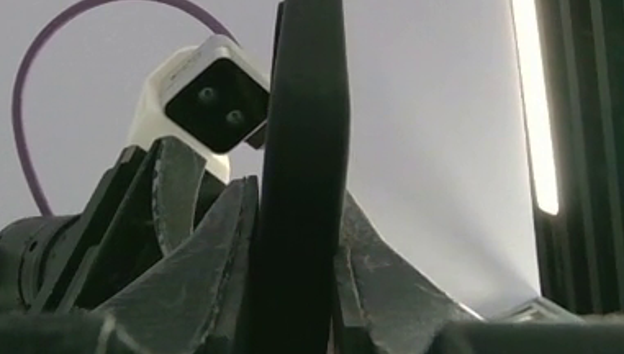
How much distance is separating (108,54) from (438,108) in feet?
1.454

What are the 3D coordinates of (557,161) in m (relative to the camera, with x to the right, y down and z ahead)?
(1.019, -0.068, 2.937)

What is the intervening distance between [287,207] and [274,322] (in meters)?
0.017

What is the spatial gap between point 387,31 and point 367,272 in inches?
33.48

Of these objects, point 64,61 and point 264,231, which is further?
point 64,61

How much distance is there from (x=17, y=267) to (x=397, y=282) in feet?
0.932

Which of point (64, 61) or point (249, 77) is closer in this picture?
point (249, 77)

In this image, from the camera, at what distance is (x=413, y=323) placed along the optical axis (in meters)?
0.077

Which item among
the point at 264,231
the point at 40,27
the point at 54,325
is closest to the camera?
the point at 54,325

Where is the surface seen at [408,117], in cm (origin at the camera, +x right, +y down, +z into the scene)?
(13.1, -8.3, 95.8)

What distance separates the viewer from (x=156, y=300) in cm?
8.4

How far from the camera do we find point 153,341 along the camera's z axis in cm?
7.1

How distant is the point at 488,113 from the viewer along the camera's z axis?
100.0cm

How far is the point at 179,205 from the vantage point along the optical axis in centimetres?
27.8

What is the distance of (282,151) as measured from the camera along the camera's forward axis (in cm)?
10.3

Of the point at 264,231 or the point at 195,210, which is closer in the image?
the point at 264,231

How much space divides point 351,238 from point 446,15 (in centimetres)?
87.9

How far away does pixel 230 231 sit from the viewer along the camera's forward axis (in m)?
0.109

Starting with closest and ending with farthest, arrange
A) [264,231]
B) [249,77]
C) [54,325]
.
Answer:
[54,325], [264,231], [249,77]

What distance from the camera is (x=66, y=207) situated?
2.753 feet

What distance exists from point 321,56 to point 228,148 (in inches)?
9.09

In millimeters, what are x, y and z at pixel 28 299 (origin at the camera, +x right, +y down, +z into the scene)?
(-124, 53, 312)

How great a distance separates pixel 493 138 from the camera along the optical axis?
101.3cm
